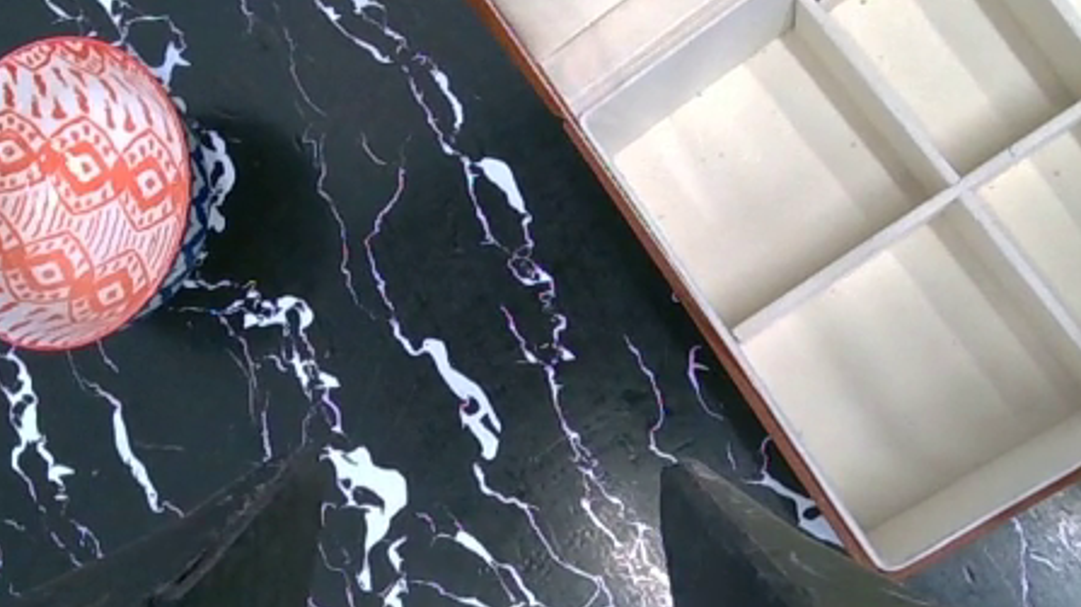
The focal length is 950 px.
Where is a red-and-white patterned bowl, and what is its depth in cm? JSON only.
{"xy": [64, 192], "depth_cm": 39.7}
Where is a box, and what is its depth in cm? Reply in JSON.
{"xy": [980, 218], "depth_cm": 28.2}
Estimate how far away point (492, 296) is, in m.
0.363
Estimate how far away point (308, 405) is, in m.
0.382
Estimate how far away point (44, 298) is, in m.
0.384
